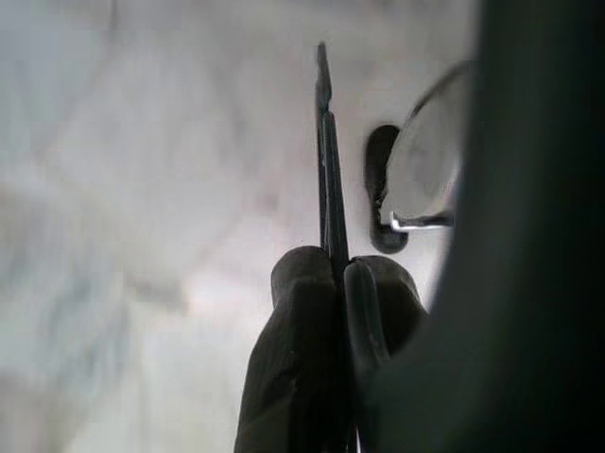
Prompt: Need depth of the spot at (x=530, y=268) from the camera. Use a full sentence.
Response: The spot at (x=530, y=268) is at a depth of 0.072 m.

Prompt: Estimate how far from the lens the spot at (x=97, y=322) is. Use a full sentence.
Response: The distance from the camera to the spot at (x=97, y=322) comes out to 0.663 m.

Prompt: How far off is the spot at (x=544, y=44) from whoever took this picture? Use a full sentence.
Response: The spot at (x=544, y=44) lies at roughly 0.095 m from the camera.

